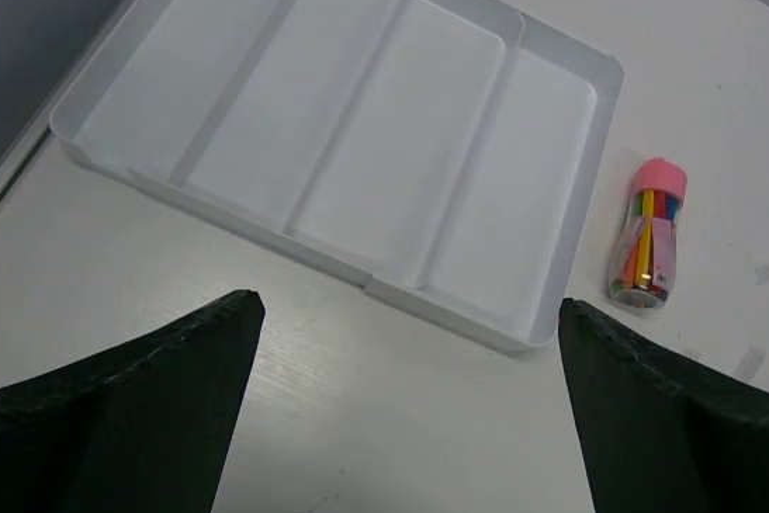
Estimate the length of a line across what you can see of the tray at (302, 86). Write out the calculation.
True size ~ 37.1 cm
Edges: (131, 6), (585, 213)
Size in pixels = sqrt((585 - 131)**2 + (213 - 6)**2) = 499 px
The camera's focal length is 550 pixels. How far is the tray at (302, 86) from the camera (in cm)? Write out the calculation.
Depth = focal length * true size / size in pixels = 550 * 37.1 / 499 = 40.9 cm
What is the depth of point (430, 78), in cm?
46.5
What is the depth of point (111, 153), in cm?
38.0
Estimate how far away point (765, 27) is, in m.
0.60
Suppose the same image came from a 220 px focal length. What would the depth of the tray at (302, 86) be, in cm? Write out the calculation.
Depth = focal length * true size / size in pixels = 220 * 37.1 / 499 = 16.4 cm
